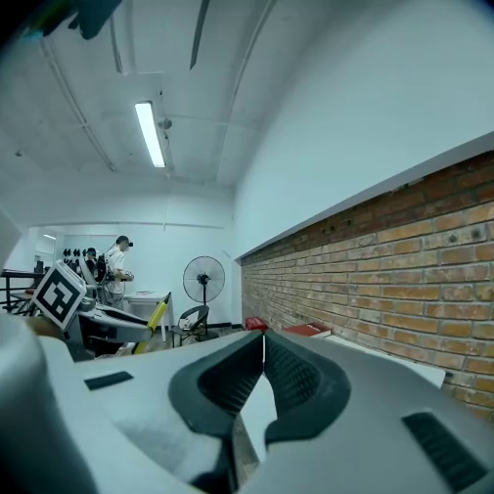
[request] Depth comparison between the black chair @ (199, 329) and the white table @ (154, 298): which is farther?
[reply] My answer is the white table.
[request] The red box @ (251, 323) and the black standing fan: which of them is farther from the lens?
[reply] The black standing fan is more distant.
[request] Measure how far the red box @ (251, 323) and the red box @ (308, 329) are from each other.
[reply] Approximately 39.3 inches.
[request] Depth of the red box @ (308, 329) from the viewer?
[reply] Estimated at 30.6 inches.
